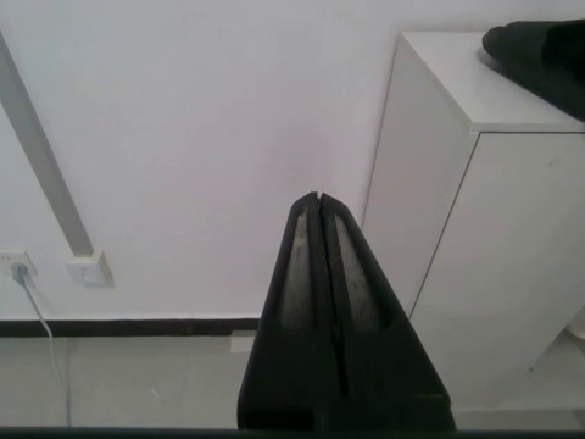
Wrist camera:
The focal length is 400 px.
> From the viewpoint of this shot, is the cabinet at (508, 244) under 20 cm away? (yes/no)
no
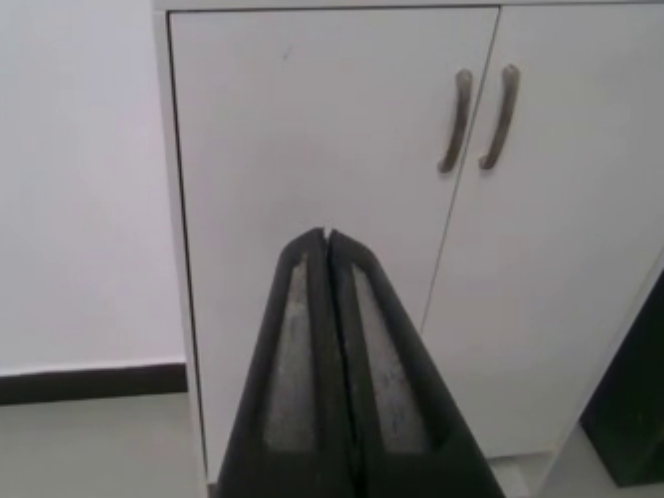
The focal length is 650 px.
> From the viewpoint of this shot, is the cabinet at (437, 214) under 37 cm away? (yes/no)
no
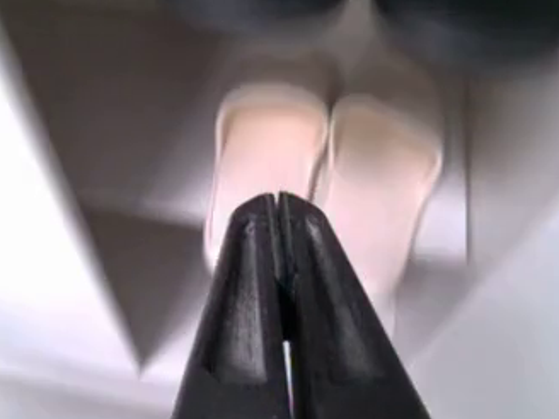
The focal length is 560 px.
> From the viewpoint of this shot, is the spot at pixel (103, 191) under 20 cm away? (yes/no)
no
